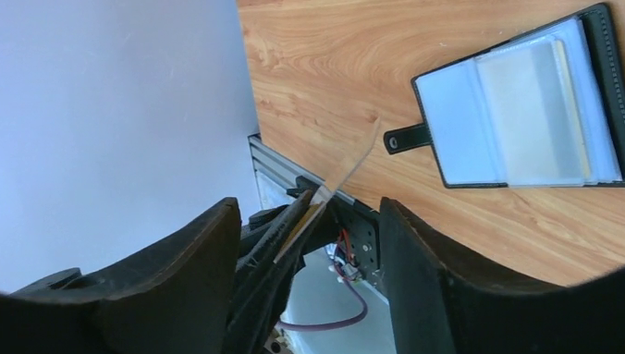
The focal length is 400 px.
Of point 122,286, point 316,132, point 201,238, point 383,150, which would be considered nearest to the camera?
point 122,286

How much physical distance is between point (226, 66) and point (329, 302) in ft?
1.486

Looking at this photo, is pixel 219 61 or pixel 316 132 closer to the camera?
pixel 316 132

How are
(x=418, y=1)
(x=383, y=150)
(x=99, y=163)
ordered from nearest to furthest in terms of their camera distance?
(x=418, y=1) < (x=383, y=150) < (x=99, y=163)

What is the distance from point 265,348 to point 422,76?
9.46 inches

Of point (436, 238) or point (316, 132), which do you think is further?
point (316, 132)

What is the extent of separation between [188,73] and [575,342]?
718 millimetres

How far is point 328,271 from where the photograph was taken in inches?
25.48

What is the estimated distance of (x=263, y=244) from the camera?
0.168 meters

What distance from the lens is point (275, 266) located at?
169mm

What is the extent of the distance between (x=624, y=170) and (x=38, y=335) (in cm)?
27.3

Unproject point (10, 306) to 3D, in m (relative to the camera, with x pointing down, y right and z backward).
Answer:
(0.013, -0.031, -0.041)

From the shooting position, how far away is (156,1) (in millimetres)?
626

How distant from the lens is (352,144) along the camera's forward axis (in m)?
0.477

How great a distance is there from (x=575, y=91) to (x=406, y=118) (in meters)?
0.164

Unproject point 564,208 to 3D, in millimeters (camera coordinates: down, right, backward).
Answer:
(21, 172, -271)

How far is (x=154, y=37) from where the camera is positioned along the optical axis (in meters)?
0.643

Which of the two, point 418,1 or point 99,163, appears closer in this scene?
point 418,1

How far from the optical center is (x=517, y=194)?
0.983 feet

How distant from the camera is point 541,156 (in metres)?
0.262

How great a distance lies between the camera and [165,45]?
0.654 m

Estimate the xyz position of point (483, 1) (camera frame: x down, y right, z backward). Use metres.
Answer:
(-0.122, 0.119, -0.270)

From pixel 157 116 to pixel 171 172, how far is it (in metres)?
0.107
